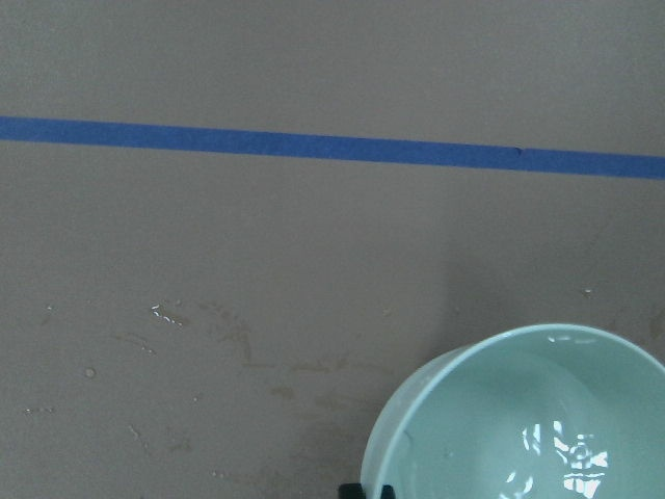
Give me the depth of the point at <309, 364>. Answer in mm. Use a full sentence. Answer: The point at <309, 364> appears at a camera distance of 203 millimeters.
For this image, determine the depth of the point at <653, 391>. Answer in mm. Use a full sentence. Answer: From the look of it, the point at <653, 391> is 170 millimeters from the camera.
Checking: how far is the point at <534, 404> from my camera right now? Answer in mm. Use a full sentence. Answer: In this image, the depth of the point at <534, 404> is roughly 188 millimeters.
